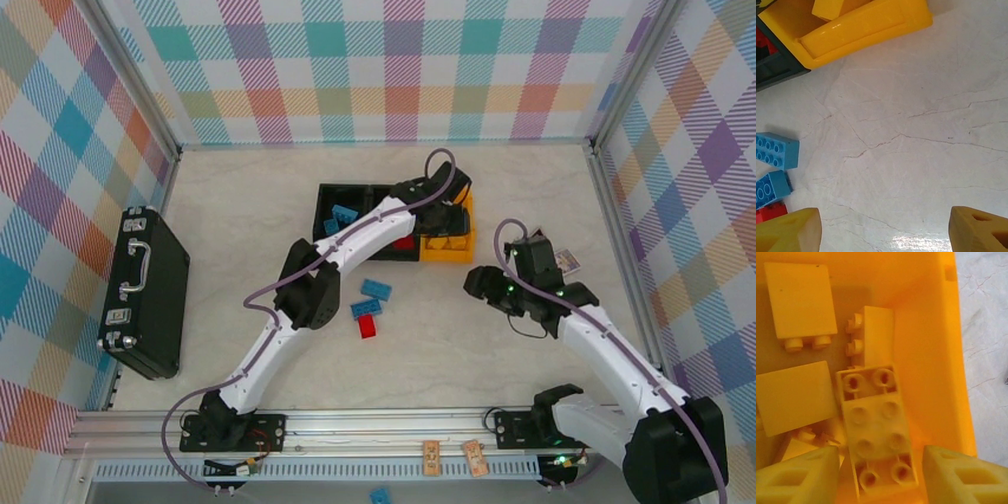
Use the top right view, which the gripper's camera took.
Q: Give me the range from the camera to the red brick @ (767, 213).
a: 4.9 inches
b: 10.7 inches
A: b: 10.7 inches
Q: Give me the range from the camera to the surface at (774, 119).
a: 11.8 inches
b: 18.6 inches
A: a: 11.8 inches
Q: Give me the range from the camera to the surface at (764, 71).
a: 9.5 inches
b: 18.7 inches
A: a: 9.5 inches
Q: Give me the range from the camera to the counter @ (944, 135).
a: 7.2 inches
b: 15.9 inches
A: a: 7.2 inches
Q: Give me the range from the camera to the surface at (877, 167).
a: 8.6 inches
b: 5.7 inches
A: a: 8.6 inches
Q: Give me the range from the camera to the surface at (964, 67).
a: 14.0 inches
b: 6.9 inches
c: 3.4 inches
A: b: 6.9 inches
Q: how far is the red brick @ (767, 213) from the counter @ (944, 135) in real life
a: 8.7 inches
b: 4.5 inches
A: a: 8.7 inches
